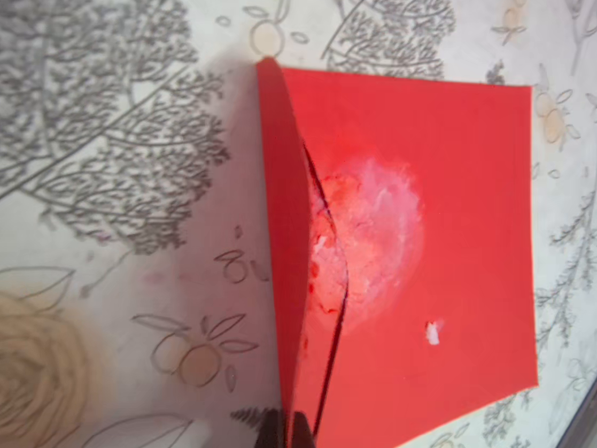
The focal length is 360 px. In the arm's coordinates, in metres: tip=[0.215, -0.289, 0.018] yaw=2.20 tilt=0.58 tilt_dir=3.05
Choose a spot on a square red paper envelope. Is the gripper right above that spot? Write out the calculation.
Square red paper envelope: at (398, 169)
Going straight down, the gripper lands at: (285, 410)
Gap right in the picture ~ 0.035 m
Gap up in the picture ~ 0.064 m
Picture right, in the arm's axes = (cos(yaw), sin(yaw)) = (cos(2.20), sin(2.20)) = (-0.589, 0.808)
Picture up, in the arm's axes = (-sin(yaw), cos(yaw)) = (-0.808, -0.589)
Move = gap right * picture right + gap up * picture up = 0.035 * (-0.589, 0.808) + 0.064 * (-0.808, -0.589) = (-0.072, -0.009) m
New position = tip + move = (0.215, -0.289) + (-0.072, -0.009) = (0.143, -0.298) m
Distance to move = sqrt((-0.072)**2 + (-0.009)**2) = 0.073 m
Lined up (within 0.02 m)? 0.073 >= 0.02, so no
